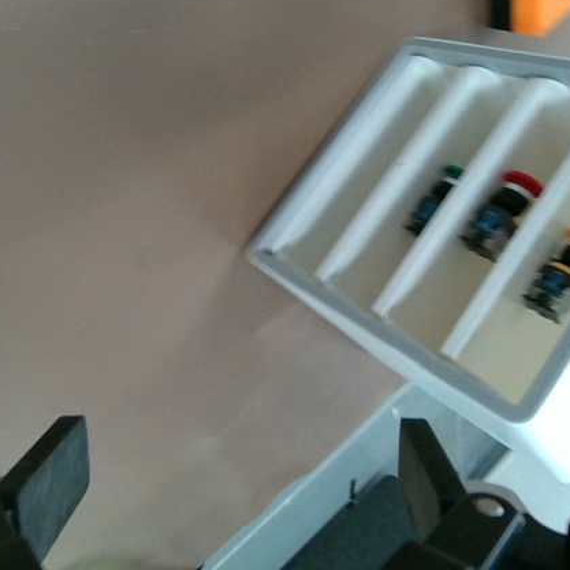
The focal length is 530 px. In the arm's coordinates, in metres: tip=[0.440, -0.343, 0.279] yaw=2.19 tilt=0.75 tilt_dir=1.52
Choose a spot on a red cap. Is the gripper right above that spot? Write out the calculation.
Red cap: pixel (506, 205)
Spot straight below the gripper: (12, 176)
Error right in the image: about 0.359 m
Error up in the image: about -0.070 m
Image right, in the arm's axes = (cos(yaw), sin(yaw)) = (cos(2.19), sin(2.19)) = (-0.580, 0.814)
Image up, in the arm's axes = (-sin(yaw), cos(yaw)) = (-0.814, -0.580)
Move = error right * image right + error up * image up = 0.359 * (-0.580, 0.814) + (-0.070) * (-0.814, -0.580) = (-0.151, 0.333) m
New position = tip + move = (0.440, -0.343) + (-0.151, 0.333) = (0.289, -0.010) m
Distance to move = sqrt((-0.151)^2 + 0.333^2) = 0.366 m
Lined up (within 0.02 m)? 0.366 >= 0.02, so no
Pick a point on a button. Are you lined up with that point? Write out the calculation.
Button: pixel (558, 272)
Spot straight below the gripper: (12, 176)
Error right in the image: about 0.348 m
Error up in the image: about -0.106 m
Image right, in the arm's axes = (cos(yaw), sin(yaw)) = (cos(2.19), sin(2.19)) = (-0.580, 0.814)
Image up, in the arm's axes = (-sin(yaw), cos(yaw)) = (-0.814, -0.580)
Move = error right * image right + error up * image up = 0.348 * (-0.580, 0.814) + (-0.106) * (-0.814, -0.580) = (-0.116, 0.345) m
New position = tip + move = (0.440, -0.343) + (-0.116, 0.345) = (0.324, 0.002) m
Distance to move = sqrt((-0.116)^2 + 0.345^2) = 0.364 m
Lined up (within 0.02 m)? 0.364 >= 0.02, so no
